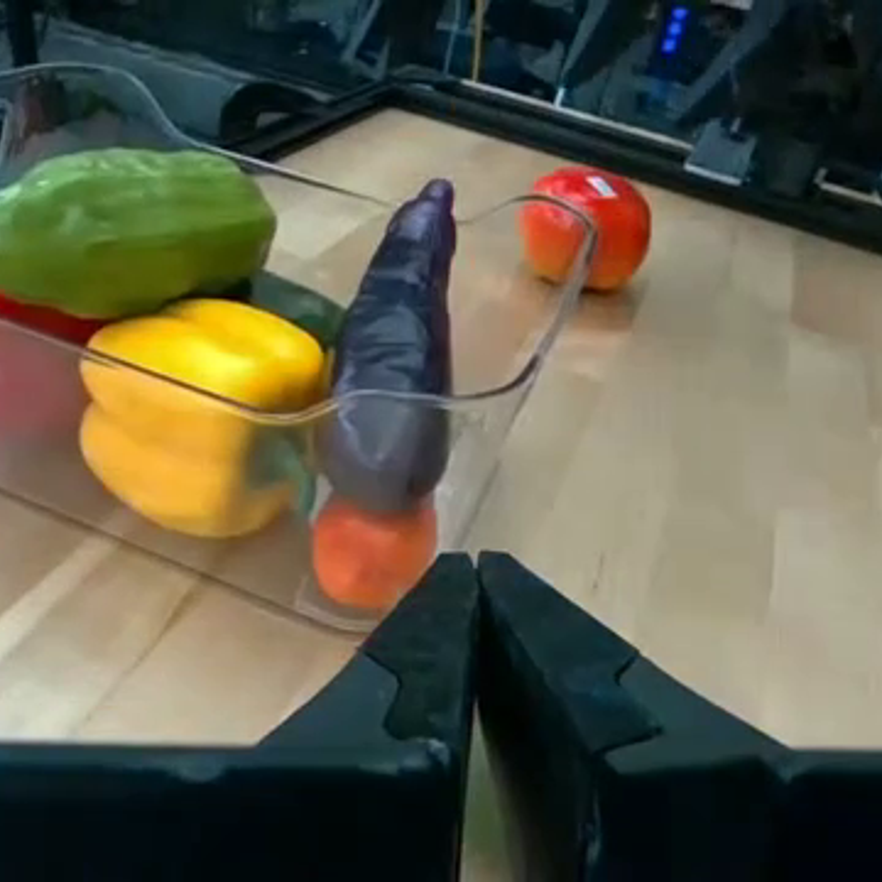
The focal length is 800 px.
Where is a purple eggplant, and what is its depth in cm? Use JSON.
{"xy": [383, 444], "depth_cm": 22.3}
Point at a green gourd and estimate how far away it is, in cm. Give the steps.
Position in the image: (121, 231)
Opposite edges: (96, 150), (96, 317)
Span in pixels = 317 - 150 = 167 px
True span ≈ 5.1 cm
Depth = focal length * true span / span in pixels = 800 * 5.1 / 167 = 24.4 cm
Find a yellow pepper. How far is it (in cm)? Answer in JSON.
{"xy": [170, 442], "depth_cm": 23.9}
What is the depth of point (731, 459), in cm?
38.2
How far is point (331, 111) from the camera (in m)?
0.67
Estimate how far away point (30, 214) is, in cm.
22.2
